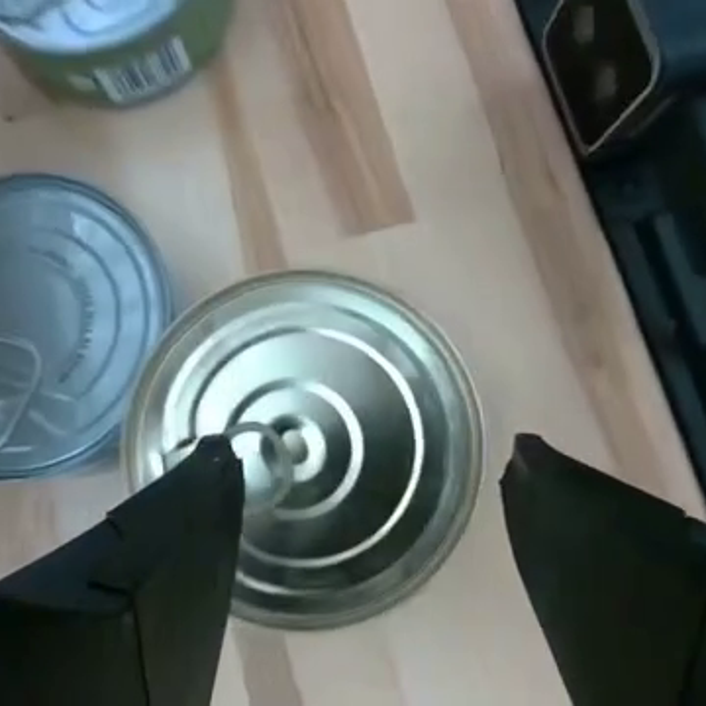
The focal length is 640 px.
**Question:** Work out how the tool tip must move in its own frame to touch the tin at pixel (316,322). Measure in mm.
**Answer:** The end effector reaches the tin at pixel (316,322) with its fingertips after moving 9 millimeters to the left, 11 millimeters up and 53 millimeters forward.

